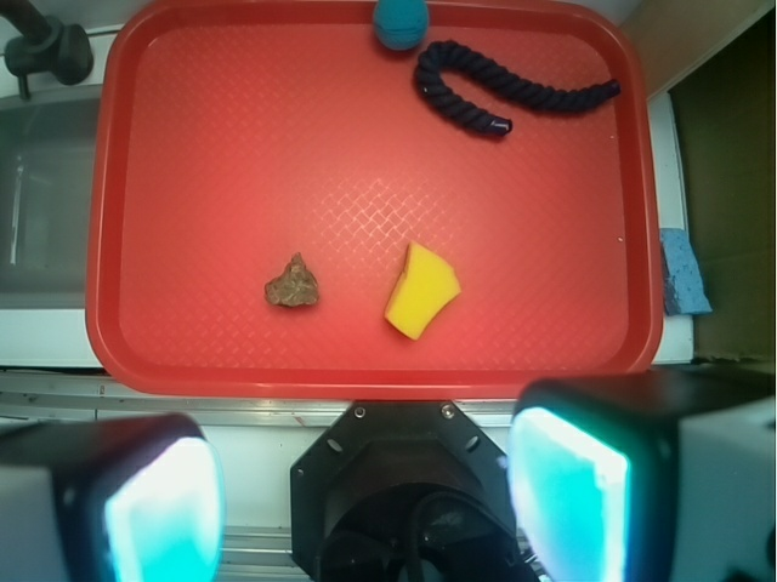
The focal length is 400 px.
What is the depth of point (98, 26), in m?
0.309
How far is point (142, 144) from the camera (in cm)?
29.9
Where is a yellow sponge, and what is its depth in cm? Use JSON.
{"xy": [420, 291], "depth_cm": 26.2}
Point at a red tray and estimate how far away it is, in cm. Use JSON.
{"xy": [363, 144], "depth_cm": 29.9}
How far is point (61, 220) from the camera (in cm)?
29.7
